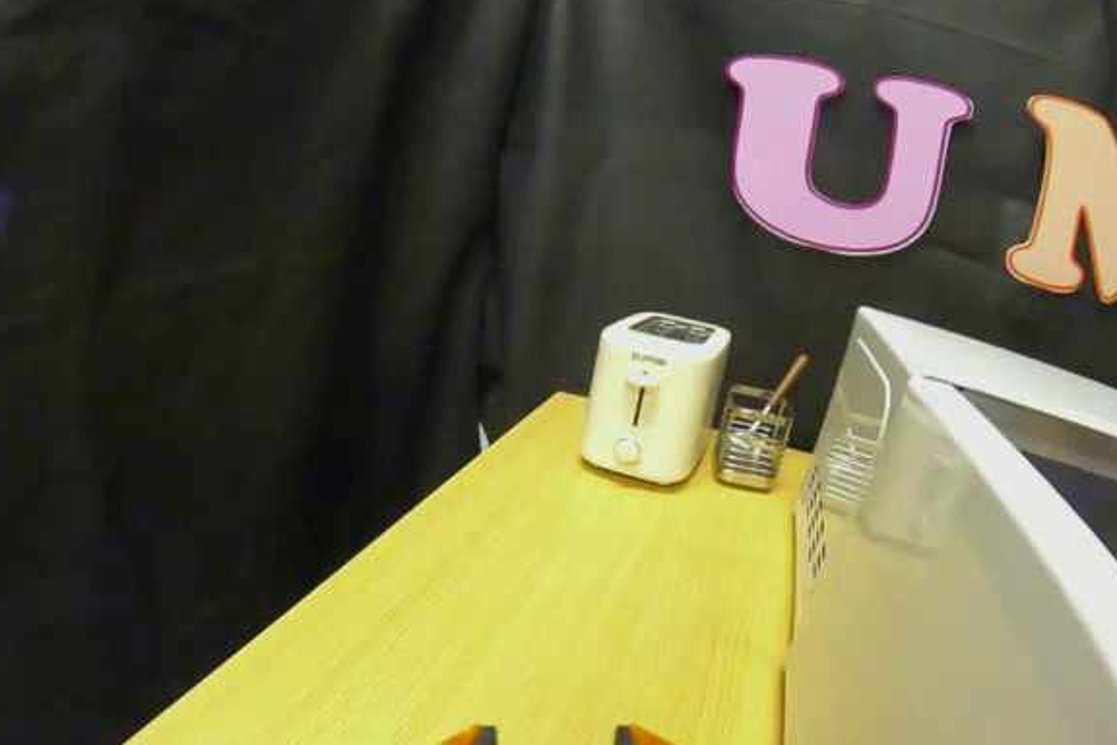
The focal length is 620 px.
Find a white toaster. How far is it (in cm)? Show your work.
Position in the image: (654, 398)
Edges: (591, 382), (713, 412)
Size in pixels = sqrt((713 - 591)^2 + (412 - 382)^2) = 126 px
True size ≈ 12.9 cm
Distance from the camera = focal length * true size / size in pixels = 620 * 12.9 / 126 = 63.5 cm
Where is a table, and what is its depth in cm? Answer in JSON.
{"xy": [526, 588], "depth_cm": 45.0}
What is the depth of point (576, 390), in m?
0.881
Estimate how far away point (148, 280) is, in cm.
38.8
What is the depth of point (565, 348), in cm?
86.6
